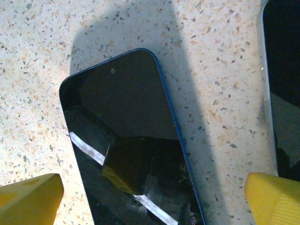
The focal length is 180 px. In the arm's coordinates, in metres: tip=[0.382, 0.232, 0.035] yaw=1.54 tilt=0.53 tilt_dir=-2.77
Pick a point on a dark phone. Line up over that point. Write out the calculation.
Dark phone: pixel (132, 141)
Spot straight below the gripper: (159, 172)
Error right in the image ≈ -0.018 m
Error up in the image ≈ 0.018 m
Image right, in the arm's axes = (cos(yaw), sin(yaw)) = (cos(1.54), sin(1.54)) = (0.031, 1.000)
Image up, in the arm's axes = (-sin(yaw), cos(yaw)) = (-1.000, 0.031)
Move = error right × image right + error up × image up = -0.018 × (0.031, 1.000) + 0.018 × (-1.000, 0.031) = (-0.019, -0.017) m
Target = tip + move = (0.382, 0.232) + (-0.019, -0.017) = (0.363, 0.215) m
Distance to move = √((-0.019)² + (-0.017)²) = 0.025 m
Already lined up (within 0.02 m)? 0.025 ≥ 0.02, so no
